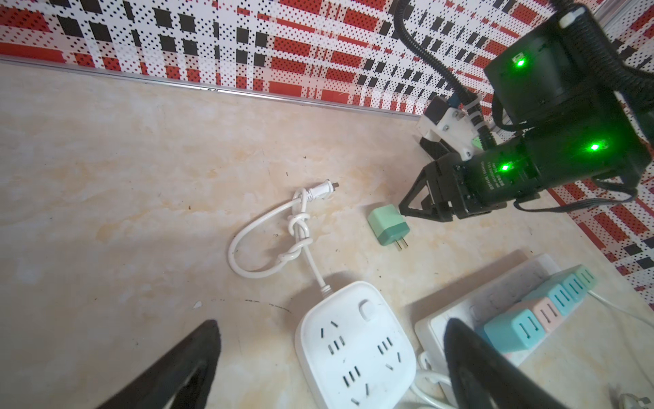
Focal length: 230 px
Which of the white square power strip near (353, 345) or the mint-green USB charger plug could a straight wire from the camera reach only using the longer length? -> the mint-green USB charger plug
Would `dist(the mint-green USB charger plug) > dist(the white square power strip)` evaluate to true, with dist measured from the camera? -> yes
